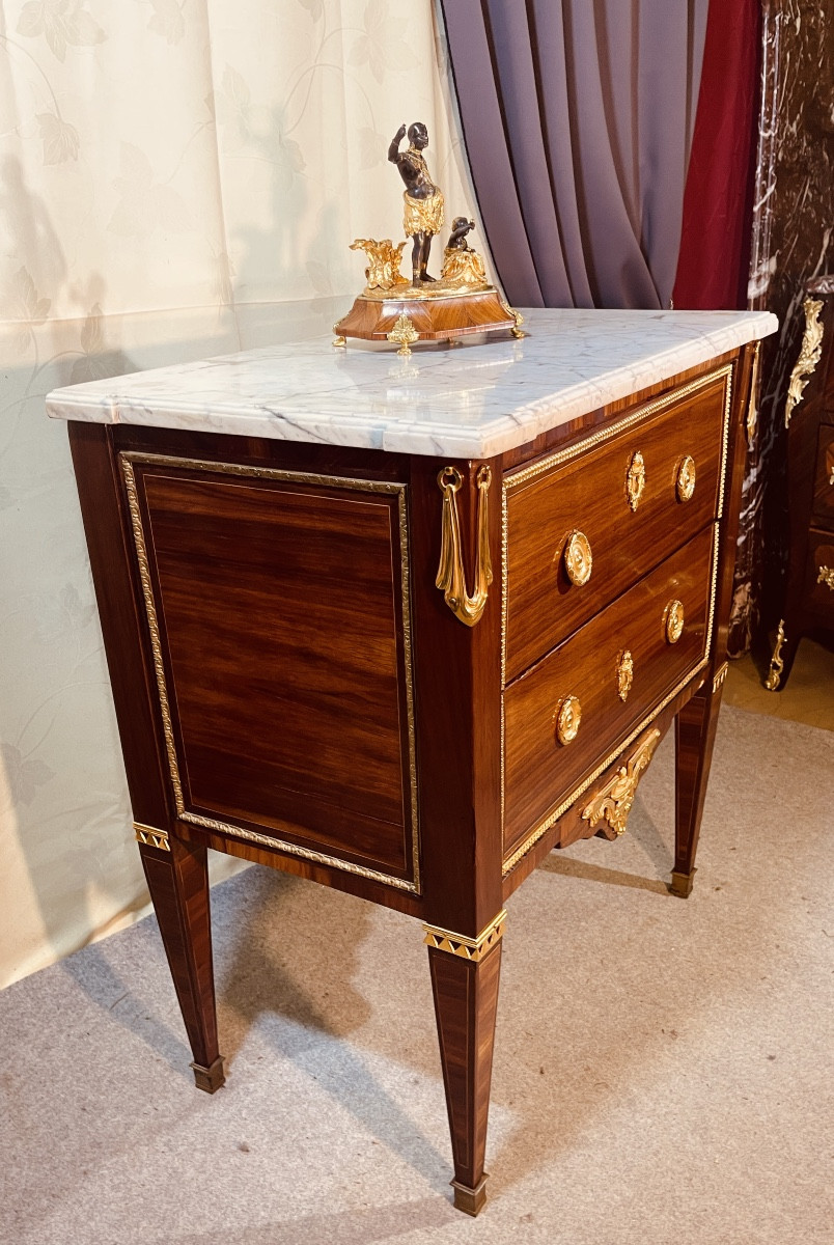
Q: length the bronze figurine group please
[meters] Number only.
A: 0.29
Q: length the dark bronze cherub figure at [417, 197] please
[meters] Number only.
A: 0.21
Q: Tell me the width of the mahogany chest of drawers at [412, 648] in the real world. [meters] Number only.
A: 0.86
